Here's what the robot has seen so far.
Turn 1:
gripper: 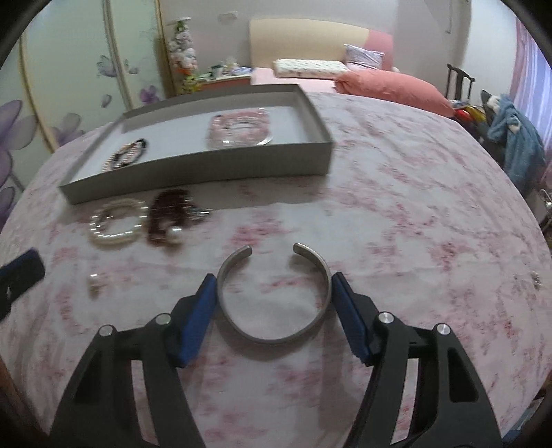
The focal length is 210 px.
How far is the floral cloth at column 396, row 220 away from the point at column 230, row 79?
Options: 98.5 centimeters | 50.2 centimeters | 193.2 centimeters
193.2 centimeters
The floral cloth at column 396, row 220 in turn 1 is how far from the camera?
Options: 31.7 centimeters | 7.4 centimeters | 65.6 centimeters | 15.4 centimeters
15.4 centimeters
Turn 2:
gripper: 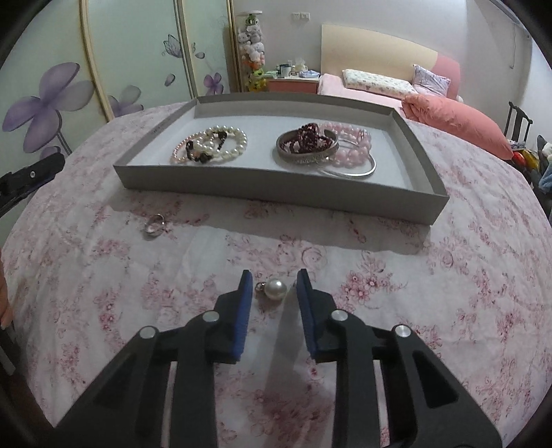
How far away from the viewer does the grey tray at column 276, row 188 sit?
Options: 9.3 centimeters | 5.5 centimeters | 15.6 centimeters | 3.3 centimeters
15.6 centimeters
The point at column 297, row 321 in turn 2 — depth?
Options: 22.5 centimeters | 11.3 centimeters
11.3 centimeters
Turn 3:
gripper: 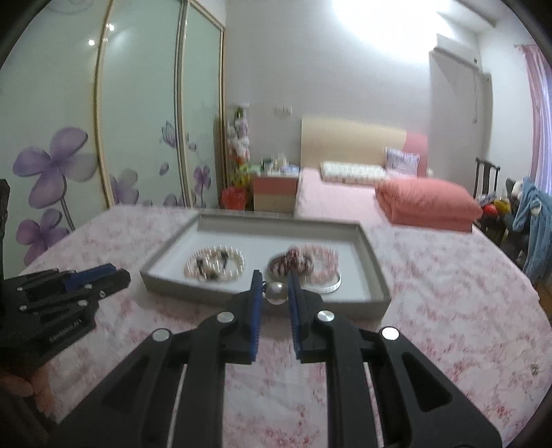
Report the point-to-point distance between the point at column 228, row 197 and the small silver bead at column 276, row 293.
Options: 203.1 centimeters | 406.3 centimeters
203.1 centimeters
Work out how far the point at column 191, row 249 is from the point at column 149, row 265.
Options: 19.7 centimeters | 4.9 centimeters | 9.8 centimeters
9.8 centimeters
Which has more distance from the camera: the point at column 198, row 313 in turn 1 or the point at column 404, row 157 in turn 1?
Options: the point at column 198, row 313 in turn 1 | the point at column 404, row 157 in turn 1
the point at column 404, row 157 in turn 1
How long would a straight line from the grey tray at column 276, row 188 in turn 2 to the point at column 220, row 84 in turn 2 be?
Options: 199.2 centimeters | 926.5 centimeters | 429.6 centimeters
199.2 centimeters
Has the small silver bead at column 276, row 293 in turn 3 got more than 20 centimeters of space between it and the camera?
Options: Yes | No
No
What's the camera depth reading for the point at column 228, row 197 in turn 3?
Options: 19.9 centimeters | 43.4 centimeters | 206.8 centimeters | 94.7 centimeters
206.8 centimeters
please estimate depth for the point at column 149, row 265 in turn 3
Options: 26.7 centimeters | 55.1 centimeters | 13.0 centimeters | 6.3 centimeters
26.7 centimeters
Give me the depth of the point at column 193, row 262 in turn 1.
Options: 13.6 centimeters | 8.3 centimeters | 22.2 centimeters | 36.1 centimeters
13.6 centimeters
